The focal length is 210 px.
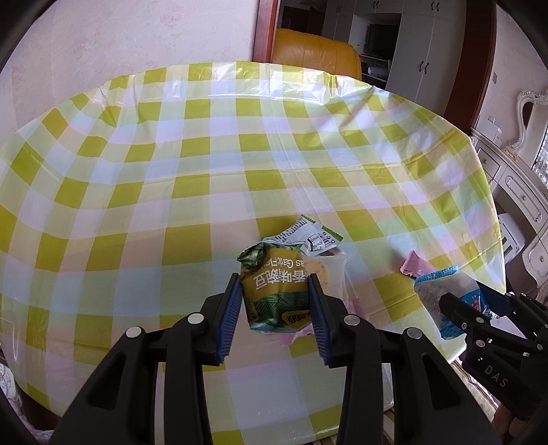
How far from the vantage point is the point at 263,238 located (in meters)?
0.24

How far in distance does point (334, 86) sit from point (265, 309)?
1.873 feet

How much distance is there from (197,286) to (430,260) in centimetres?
30.5

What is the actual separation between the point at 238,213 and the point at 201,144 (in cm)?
19.1

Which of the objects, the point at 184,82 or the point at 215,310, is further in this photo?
the point at 184,82

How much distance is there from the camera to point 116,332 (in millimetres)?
141

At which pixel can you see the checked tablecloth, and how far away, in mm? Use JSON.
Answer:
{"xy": [205, 170], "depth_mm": 318}

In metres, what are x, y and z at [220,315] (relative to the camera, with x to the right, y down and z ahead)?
(-0.022, 0.035, 0.078)

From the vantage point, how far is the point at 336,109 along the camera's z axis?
44.6cm

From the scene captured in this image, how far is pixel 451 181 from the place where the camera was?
30.8cm

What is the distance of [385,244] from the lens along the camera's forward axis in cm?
25.4

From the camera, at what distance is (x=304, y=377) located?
14.3 cm

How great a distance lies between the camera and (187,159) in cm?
33.4

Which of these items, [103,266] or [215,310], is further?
[103,266]

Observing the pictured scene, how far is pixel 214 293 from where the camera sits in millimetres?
188

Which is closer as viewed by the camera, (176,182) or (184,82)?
(176,182)

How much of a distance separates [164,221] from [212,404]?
0.690 ft

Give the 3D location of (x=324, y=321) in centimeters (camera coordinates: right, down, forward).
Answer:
(2.0, 3.7, 7.6)
